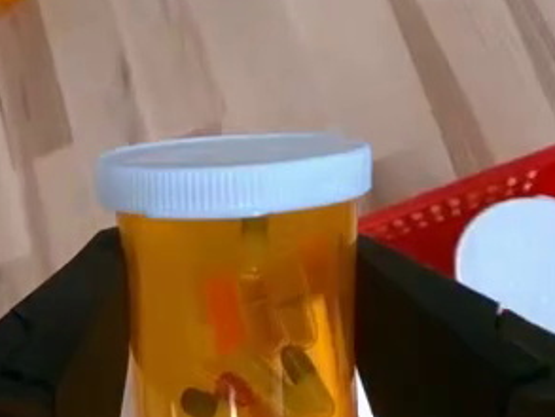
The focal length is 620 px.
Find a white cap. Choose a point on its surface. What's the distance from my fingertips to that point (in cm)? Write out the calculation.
Where the fingertips would meet: pixel (248, 253), depth ≈ 10.9 cm
White cap: pixel (224, 177), depth ≈ 8.1 cm
Ahead = object depth − fingertip depth = 8.1 − 10.9 = -2.8 cm
Right of the fingertips ≈ -0.6 cm
Down from the fingertips ≈ -1.5 cm
Distance = √(ahead² + right² + down²) = √((-2.8)² + (-0.6)² + (-1.5)²) = 3.2 cm
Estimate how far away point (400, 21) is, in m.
0.279
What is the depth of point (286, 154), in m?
0.091
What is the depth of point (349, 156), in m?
0.086
